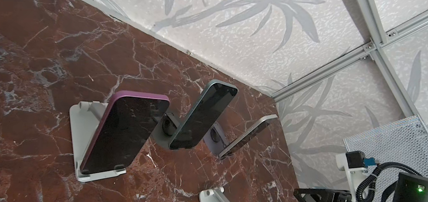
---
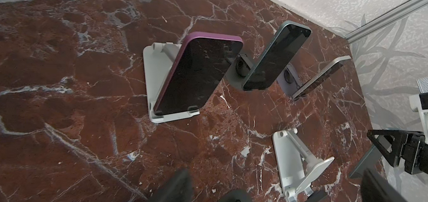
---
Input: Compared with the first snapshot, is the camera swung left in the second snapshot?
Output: yes
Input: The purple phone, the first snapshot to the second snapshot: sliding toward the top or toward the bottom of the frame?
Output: toward the top
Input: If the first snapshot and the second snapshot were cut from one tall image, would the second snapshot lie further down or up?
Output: down
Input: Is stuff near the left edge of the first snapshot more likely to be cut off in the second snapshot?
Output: no
